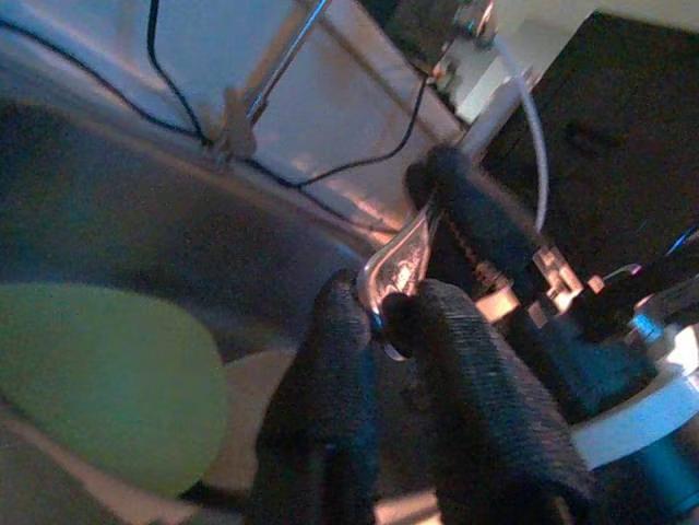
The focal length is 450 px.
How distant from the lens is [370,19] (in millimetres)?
519

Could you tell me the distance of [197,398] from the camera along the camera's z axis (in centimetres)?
38.7

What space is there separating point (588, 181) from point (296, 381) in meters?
0.593

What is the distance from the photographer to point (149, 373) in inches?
14.72

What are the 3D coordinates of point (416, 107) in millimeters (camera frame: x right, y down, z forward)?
(86, -219, 614)

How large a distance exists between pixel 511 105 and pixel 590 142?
0.122 m

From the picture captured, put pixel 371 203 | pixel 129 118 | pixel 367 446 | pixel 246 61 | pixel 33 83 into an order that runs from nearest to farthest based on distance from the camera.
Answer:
pixel 367 446
pixel 33 83
pixel 129 118
pixel 246 61
pixel 371 203

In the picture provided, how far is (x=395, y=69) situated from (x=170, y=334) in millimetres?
434

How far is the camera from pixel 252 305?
1.876 ft

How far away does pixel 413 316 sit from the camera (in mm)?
89

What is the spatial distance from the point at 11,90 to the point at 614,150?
61.6 centimetres

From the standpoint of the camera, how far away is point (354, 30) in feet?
1.698

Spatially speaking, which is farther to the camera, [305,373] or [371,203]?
[371,203]

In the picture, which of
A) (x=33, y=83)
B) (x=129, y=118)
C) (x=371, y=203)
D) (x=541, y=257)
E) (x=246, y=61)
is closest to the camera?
(x=541, y=257)

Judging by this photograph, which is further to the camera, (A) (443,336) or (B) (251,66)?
(B) (251,66)

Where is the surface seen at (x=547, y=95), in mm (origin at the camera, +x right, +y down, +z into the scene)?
(270, -236, 613)

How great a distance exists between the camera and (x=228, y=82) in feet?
1.639

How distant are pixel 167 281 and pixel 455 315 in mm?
470

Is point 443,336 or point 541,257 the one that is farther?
point 541,257

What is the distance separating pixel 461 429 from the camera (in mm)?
61

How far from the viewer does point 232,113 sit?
0.444m

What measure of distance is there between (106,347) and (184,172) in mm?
179

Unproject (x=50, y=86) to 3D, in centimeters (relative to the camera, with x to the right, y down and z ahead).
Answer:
(-24.5, -14.4, 35.3)
